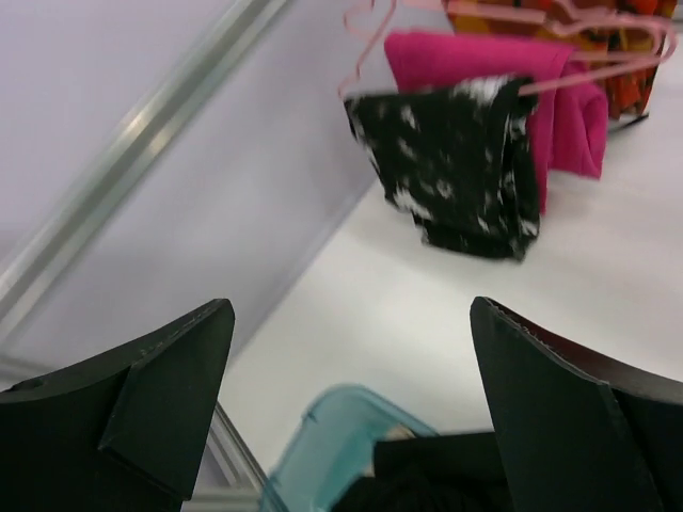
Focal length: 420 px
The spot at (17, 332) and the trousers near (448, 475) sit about 16.8in from each other.
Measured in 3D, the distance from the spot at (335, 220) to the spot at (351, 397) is 15.7in.
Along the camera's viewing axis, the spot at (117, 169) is 12.3in out.
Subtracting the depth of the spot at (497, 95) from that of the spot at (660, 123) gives 8.3in.
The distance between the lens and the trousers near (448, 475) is 17.7in.
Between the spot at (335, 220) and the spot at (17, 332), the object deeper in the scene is the spot at (335, 220).
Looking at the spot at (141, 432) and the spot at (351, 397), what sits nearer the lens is the spot at (141, 432).
